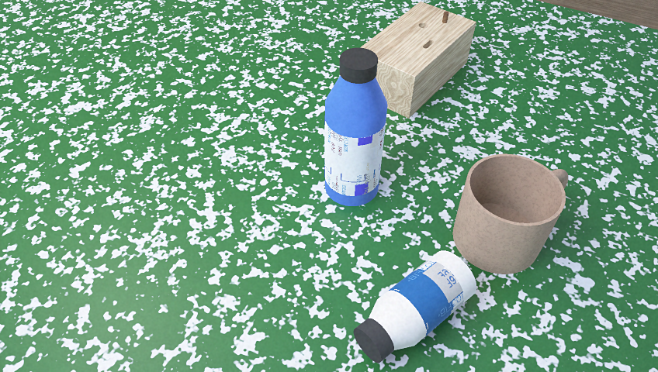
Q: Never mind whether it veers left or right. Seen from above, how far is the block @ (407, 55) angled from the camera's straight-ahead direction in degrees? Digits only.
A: 37
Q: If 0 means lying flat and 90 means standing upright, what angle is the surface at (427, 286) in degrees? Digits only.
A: 3
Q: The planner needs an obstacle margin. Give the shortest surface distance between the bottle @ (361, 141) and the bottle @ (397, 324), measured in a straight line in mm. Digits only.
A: 92
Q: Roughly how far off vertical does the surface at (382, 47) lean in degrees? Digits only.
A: 90
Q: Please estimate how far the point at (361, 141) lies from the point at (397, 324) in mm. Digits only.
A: 152
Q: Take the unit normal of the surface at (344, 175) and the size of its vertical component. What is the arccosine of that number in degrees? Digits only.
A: 90
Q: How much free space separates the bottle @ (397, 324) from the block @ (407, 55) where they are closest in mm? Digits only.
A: 200
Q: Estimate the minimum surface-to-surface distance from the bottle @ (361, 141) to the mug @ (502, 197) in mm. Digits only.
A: 78
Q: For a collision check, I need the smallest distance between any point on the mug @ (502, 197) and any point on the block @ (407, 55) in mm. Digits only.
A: 138
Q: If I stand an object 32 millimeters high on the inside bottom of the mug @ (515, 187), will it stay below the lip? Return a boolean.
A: True
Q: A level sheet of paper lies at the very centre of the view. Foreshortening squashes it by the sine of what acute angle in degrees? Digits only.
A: 48
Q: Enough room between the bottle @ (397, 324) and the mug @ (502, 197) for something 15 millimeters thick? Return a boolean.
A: True
